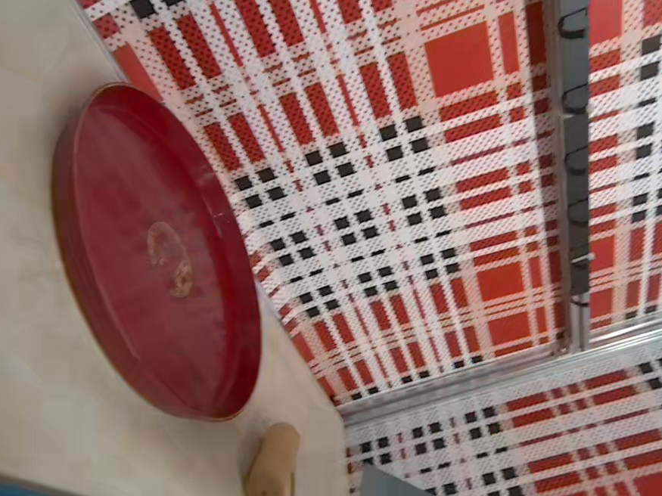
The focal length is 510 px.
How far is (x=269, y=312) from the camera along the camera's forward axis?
2.393 ft

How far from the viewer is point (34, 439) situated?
284 millimetres

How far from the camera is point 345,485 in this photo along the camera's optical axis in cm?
82.0

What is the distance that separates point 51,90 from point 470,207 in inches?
20.82

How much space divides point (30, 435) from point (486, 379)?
31.37 inches

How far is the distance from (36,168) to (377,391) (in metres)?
0.739

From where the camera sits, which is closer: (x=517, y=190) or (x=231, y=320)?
(x=231, y=320)

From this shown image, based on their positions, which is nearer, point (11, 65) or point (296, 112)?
point (11, 65)

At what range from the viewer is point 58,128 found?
1.292 feet

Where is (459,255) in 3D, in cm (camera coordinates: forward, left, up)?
(78.1, -20.0, -1.2)

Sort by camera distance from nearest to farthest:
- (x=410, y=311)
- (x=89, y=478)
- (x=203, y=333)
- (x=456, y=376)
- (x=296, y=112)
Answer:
1. (x=89, y=478)
2. (x=203, y=333)
3. (x=296, y=112)
4. (x=410, y=311)
5. (x=456, y=376)

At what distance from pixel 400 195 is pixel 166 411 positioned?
42.7cm

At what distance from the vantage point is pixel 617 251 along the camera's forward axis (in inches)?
30.68

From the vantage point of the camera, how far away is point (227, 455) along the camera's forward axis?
484mm

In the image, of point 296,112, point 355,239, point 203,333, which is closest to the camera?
point 203,333

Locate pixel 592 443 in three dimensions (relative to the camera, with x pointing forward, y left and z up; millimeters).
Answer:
(809, -427, -300)

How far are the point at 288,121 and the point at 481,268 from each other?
14.85 inches

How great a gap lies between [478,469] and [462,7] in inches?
26.33

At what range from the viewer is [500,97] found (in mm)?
620

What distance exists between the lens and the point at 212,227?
2.000 ft

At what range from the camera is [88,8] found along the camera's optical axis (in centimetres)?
53.8

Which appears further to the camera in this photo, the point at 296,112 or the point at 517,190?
the point at 517,190

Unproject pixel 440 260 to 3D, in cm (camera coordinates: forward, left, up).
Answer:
(78.6, -17.1, -2.0)
